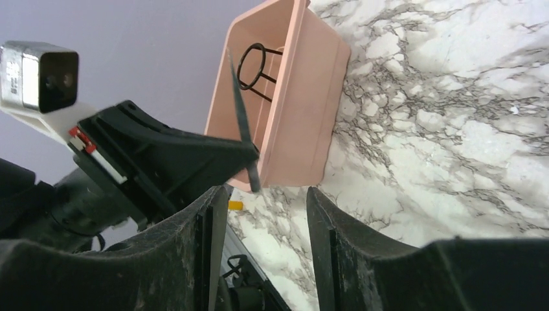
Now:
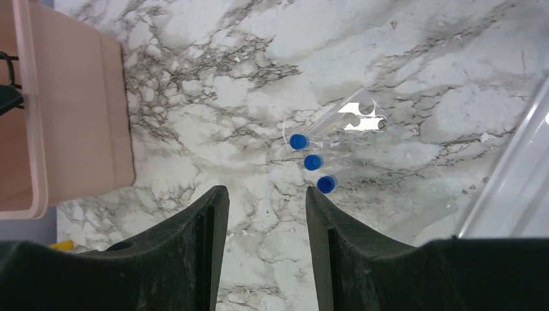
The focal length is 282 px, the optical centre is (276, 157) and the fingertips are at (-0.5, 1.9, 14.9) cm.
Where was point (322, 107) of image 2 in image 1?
out of view
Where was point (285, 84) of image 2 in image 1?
out of view
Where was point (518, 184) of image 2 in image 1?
out of view
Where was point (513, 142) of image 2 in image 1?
out of view
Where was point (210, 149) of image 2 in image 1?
[427, 195]
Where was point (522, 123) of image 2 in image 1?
out of view
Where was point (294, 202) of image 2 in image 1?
out of view
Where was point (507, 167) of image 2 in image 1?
out of view
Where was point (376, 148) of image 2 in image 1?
out of view
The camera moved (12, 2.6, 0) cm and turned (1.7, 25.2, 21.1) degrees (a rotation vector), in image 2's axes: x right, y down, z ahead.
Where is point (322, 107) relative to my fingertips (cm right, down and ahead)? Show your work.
Same point in image 1: out of view, so can't triangulate
Depth ≈ 30.8 cm
Right of the camera = (x - centre x) * depth / focal length = (322 - 276) * 30.8 / 282 = 5.0 cm
Down from the camera = (y - centre y) * depth / focal length = (107 - 157) * 30.8 / 282 = -5.5 cm
From the fingertips = (right, down, depth) - fingertips = (5.0, -5.5, 30.8) - (-0.5, 1.9, 14.9) = (5.5, -7.4, 15.9) cm
If I closed now, would that point be between the fingertips? no
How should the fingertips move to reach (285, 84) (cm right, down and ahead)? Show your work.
Same point in image 1: out of view, so can't triangulate
Depth ≈ 32.7 cm
Right of the camera = (x - centre x) * depth / focal length = (285 - 276) * 32.7 / 282 = 1.0 cm
Down from the camera = (y - centre y) * depth / focal length = (84 - 157) * 32.7 / 282 = -8.5 cm
From the fingertips = (right, down, depth) - fingertips = (1.0, -8.5, 32.7) - (-0.5, 1.9, 14.9) = (1.5, -10.4, 17.8) cm
If I closed now, would that point be between the fingertips? no
